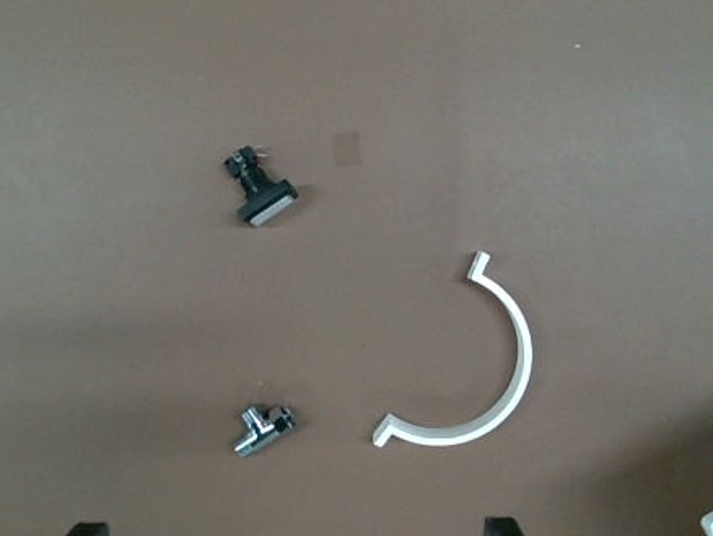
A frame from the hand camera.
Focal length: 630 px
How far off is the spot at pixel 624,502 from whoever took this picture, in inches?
approx. 22.5 inches
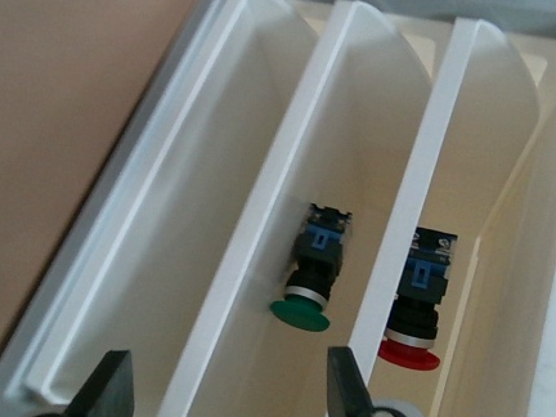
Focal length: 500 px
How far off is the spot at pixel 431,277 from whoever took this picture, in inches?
approx. 10.9 inches
